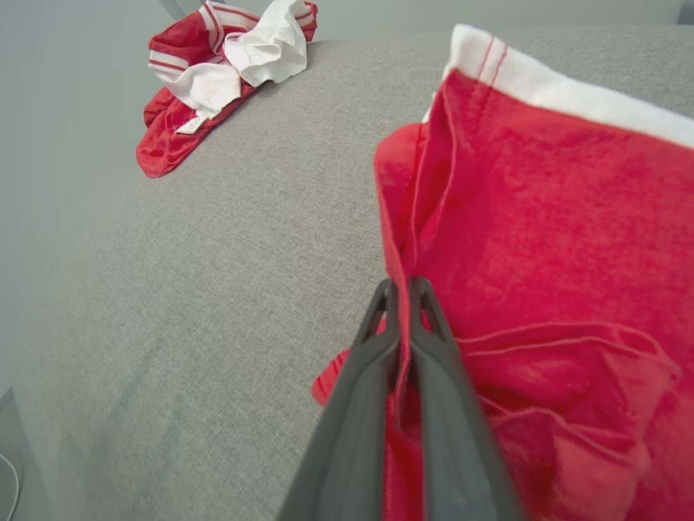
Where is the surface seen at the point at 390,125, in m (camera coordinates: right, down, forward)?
(0.032, -0.097, 0.255)

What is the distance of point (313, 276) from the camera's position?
210 millimetres

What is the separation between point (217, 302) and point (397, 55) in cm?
26.1

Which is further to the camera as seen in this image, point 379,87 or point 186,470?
point 379,87

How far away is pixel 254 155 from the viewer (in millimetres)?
316

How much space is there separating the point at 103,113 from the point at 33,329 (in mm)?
673

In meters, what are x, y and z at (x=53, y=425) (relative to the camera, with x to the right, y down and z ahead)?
(-0.211, 0.119, 0.274)

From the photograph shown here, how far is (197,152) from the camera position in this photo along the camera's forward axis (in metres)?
0.38

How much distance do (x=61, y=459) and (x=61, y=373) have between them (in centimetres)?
6.8

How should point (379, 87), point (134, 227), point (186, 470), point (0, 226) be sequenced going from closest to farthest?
1. point (186, 470)
2. point (379, 87)
3. point (134, 227)
4. point (0, 226)

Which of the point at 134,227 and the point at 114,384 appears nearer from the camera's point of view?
the point at 114,384

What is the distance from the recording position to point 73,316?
32.6cm

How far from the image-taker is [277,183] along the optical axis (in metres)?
0.28

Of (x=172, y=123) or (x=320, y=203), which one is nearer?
(x=320, y=203)

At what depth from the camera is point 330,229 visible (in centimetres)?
22.4

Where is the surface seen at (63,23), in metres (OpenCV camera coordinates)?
(-0.525, -0.441, 0.694)

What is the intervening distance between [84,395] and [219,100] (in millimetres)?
285

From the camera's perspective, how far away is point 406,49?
1.047ft

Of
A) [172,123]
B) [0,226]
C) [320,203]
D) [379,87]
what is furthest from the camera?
[0,226]

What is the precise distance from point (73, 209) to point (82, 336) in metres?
0.70

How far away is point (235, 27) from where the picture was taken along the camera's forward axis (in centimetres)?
40.5

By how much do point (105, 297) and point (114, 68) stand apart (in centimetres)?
73.5

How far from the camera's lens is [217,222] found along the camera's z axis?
28.6cm
